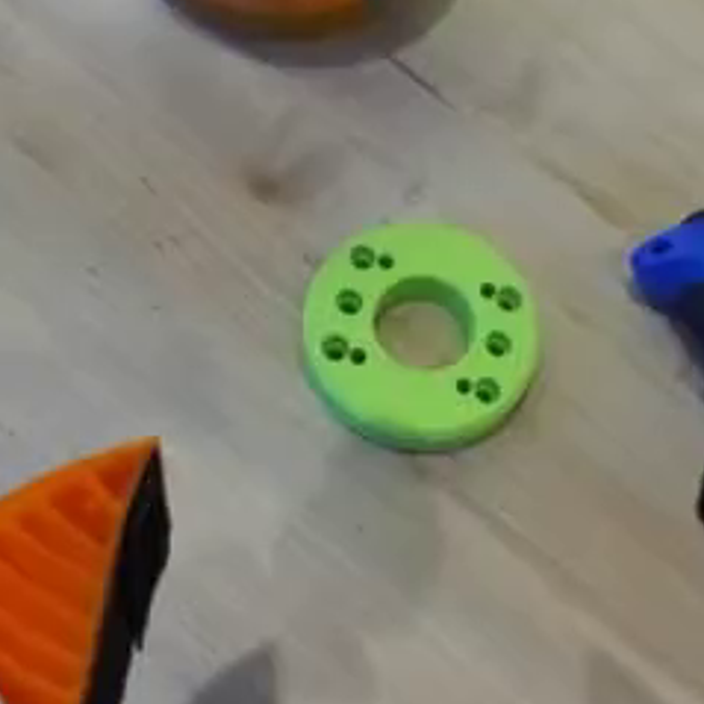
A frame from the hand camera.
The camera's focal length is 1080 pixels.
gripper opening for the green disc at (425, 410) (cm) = 8.6
